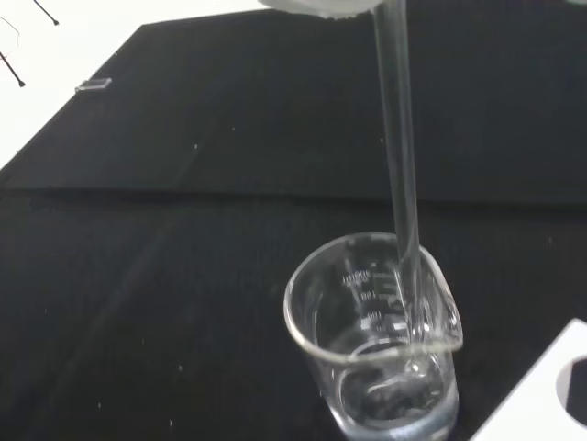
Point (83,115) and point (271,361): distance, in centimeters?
Roughly 42 centimetres.

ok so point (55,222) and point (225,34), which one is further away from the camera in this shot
Point (225,34).

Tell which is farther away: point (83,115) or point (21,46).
Point (21,46).

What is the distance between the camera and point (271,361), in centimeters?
Roughly 34 centimetres.

